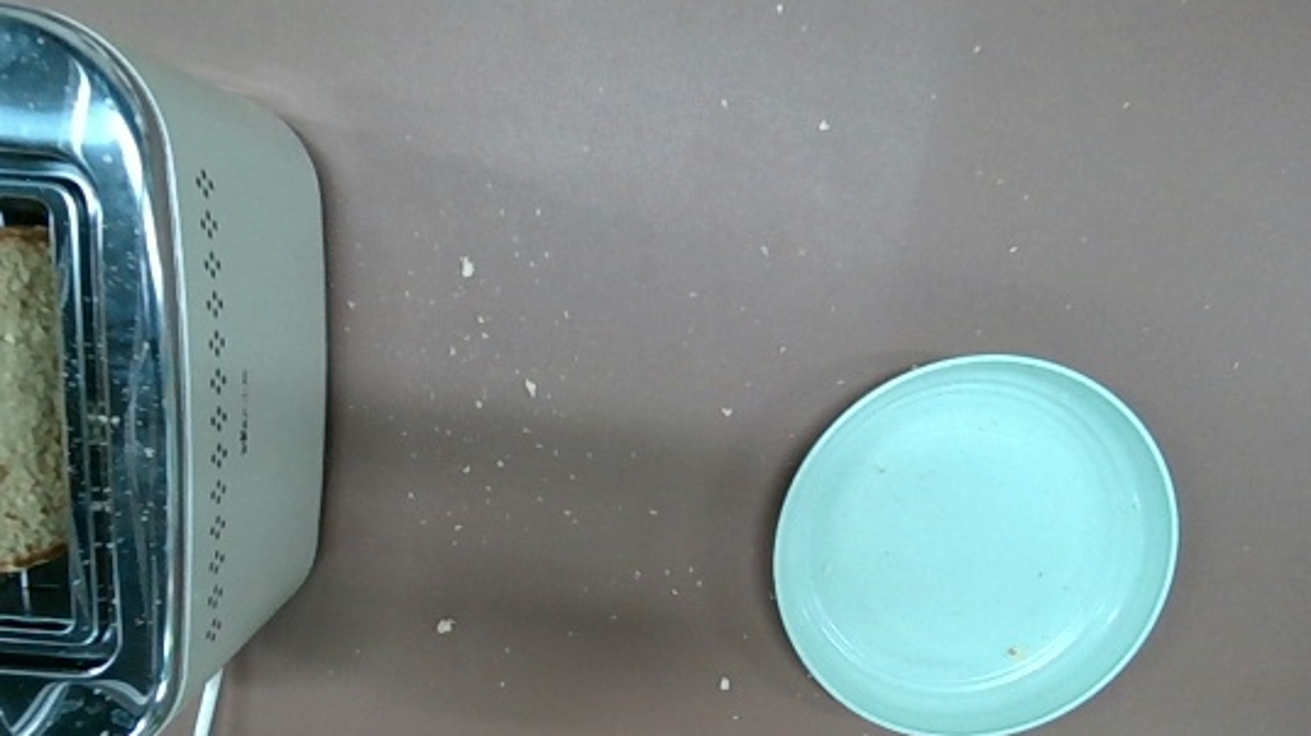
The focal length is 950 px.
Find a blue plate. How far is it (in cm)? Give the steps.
Pixel: (982, 522)
Opposite edges: (832, 692), (1121, 403)
Apparent size = √((1121 − 832)² + (692 − 403)²) = 409 px
True size ≈ 19.8 cm
Depth = focal length × true size / apparent size = 950 × 19.8 / 409 = 46.0 cm
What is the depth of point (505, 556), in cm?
49.0
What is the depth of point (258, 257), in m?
0.357
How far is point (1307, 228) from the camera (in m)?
0.447
